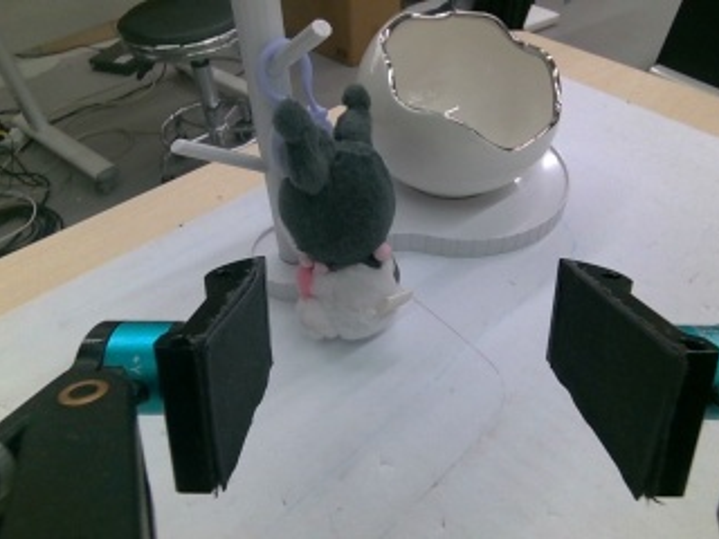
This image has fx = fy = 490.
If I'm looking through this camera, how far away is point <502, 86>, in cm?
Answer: Somewhere near 34.3 cm.
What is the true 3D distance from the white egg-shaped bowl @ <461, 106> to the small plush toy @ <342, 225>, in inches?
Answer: Roughly 7.2 in in a straight line.
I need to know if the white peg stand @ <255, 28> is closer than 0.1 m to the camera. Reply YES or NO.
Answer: NO
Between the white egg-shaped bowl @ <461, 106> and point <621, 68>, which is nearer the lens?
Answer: Closer: the white egg-shaped bowl @ <461, 106>
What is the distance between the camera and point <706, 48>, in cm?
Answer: About 166.8 cm from the camera.
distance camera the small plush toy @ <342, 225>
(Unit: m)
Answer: It's 0.227 m away.
